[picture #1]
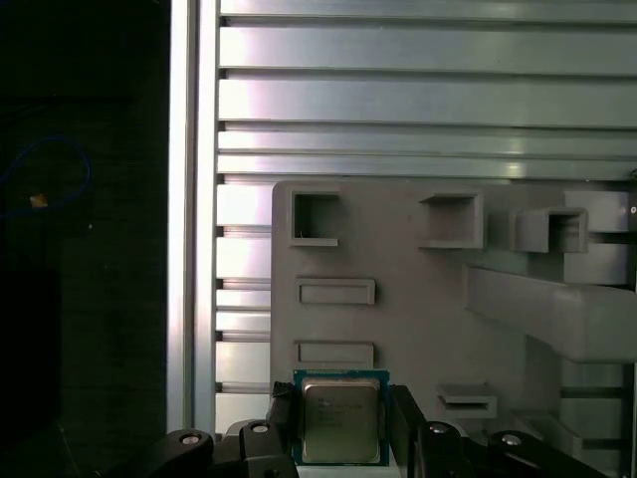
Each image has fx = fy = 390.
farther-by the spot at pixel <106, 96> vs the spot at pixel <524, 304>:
94.4 centimeters.
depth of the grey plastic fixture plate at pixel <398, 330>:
29.2 centimeters.
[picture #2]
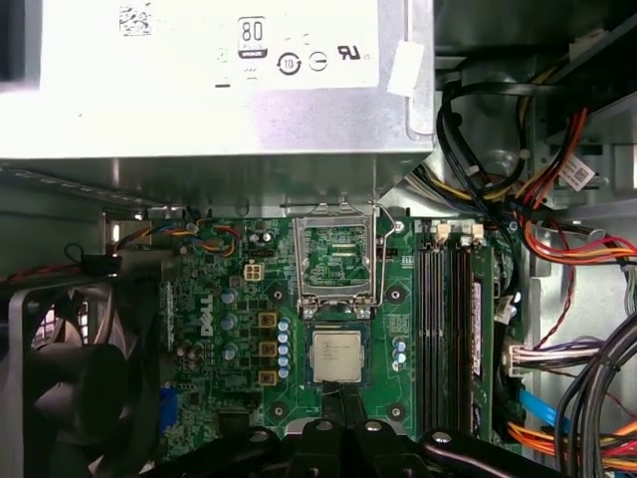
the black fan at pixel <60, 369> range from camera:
14.6 centimeters.
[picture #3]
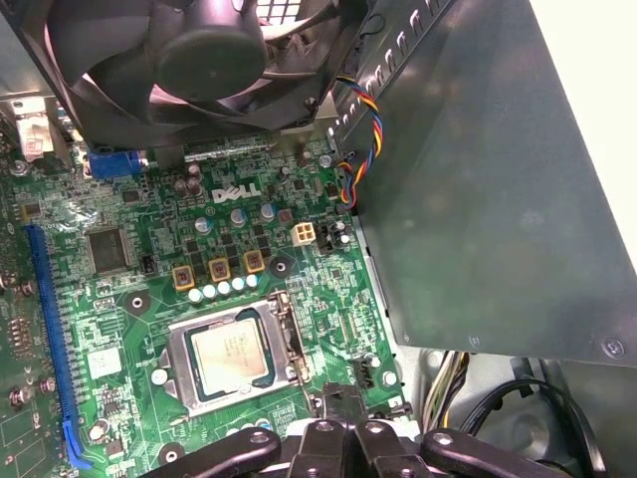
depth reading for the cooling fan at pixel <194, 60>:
11.9 centimeters.
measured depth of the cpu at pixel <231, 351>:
19.8 centimeters.
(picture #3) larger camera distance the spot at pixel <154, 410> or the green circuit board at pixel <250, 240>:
The green circuit board at pixel <250, 240>.
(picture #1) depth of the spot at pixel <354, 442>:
14.4 centimeters.
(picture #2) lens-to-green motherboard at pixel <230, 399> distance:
25.6 centimeters.
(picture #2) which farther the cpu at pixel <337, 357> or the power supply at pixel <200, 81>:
The cpu.
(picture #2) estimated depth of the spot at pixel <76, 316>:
15.0 centimeters.
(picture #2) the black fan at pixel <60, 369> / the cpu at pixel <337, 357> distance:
15.2 centimeters.
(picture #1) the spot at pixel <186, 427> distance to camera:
30.3 centimeters.
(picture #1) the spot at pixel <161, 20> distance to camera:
114.3 centimeters.
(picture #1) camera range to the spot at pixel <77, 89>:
115.1 centimeters.
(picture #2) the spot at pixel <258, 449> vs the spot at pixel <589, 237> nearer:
The spot at pixel <258, 449>.
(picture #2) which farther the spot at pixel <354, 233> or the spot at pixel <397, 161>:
The spot at pixel <354, 233>.
